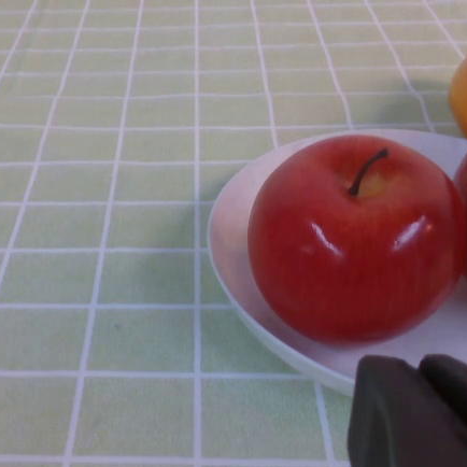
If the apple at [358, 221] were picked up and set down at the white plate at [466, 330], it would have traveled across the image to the right.
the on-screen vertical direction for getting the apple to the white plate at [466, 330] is down
